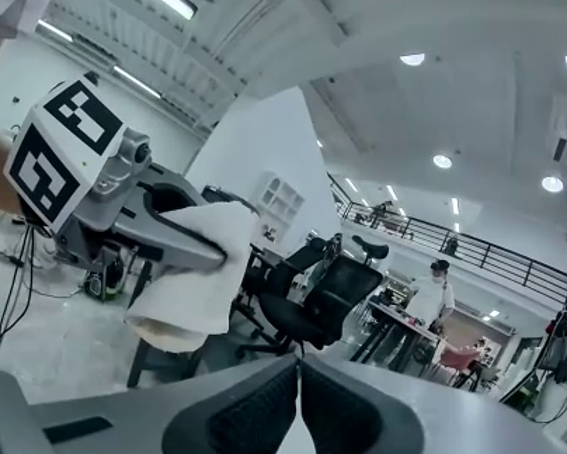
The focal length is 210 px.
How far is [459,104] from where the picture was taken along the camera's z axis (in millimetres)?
2710

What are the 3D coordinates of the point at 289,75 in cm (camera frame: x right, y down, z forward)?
(4.9, -176.6, 222.6)

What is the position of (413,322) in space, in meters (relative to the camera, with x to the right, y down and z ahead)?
(1.316, 0.953, 1.790)

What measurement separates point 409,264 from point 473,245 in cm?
193.3

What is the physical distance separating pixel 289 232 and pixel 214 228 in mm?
4247

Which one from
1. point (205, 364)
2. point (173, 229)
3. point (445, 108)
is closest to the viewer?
point (173, 229)

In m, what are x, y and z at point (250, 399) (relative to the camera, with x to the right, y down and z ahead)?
(-0.014, 0.065, 0.066)

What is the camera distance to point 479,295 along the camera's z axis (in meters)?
3.930

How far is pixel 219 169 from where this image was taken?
300.3cm

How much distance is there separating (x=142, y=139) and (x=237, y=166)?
10.542 feet

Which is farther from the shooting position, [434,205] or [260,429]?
[434,205]

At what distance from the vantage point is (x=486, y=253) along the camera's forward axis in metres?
4.138

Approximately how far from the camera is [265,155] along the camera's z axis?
11.478 feet

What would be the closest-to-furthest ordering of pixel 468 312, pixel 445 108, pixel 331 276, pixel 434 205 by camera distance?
pixel 331 276 < pixel 445 108 < pixel 468 312 < pixel 434 205

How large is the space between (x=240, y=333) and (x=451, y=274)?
5749mm

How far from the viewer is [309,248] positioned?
7.168ft

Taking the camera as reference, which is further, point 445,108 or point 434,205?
point 434,205

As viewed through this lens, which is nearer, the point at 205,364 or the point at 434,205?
the point at 205,364

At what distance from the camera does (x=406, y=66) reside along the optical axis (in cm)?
264.0

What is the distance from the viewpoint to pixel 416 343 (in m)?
1.736

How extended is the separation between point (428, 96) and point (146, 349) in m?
4.812

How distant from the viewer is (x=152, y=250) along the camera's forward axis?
16.2 centimetres

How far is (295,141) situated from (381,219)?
4267 millimetres
